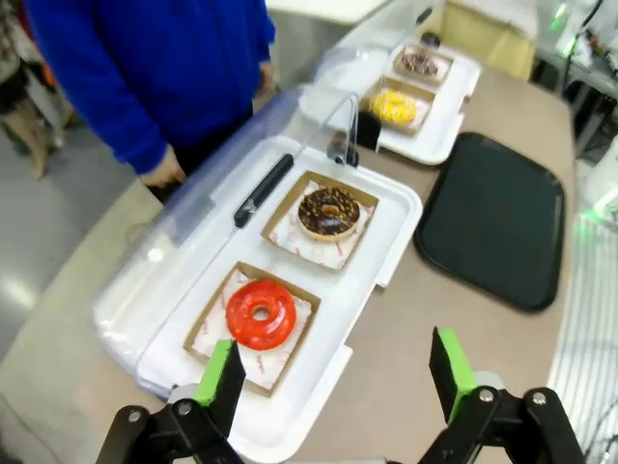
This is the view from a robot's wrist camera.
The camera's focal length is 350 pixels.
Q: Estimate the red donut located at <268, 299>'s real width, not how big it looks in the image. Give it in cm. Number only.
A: 8.7
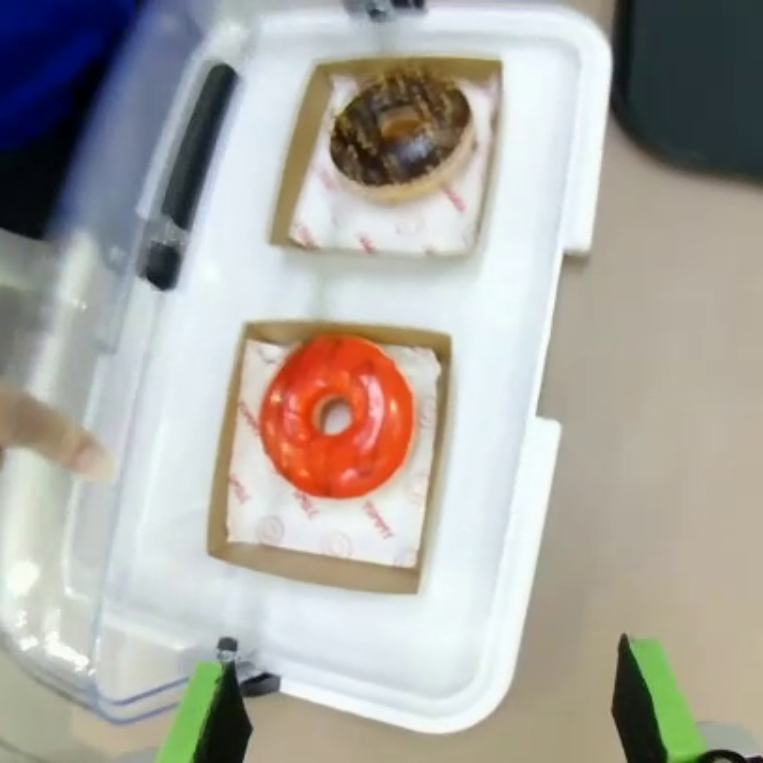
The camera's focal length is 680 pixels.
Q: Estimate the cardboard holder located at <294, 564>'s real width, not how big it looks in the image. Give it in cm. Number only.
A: 13.3
